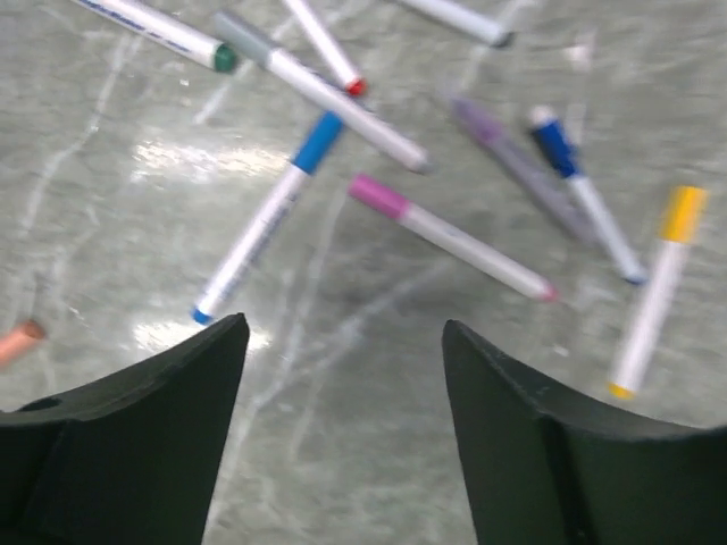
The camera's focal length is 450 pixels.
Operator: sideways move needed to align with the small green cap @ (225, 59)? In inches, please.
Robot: Left: 2.4 in
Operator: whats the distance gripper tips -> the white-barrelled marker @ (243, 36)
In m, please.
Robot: Roughly 0.150 m
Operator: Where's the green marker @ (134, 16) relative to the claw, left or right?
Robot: Left
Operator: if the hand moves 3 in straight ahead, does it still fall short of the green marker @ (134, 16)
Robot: Yep
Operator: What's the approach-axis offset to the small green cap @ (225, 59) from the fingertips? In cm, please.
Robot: Roughly 12.8 cm
